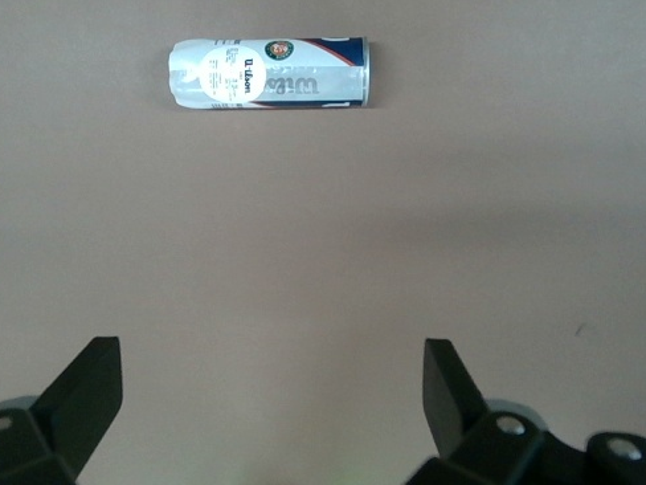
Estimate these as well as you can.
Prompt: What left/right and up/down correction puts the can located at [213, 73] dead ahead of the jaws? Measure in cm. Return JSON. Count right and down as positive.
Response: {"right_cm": -8.5, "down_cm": -13.2}

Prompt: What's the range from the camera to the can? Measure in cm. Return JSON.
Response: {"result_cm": 53.2}

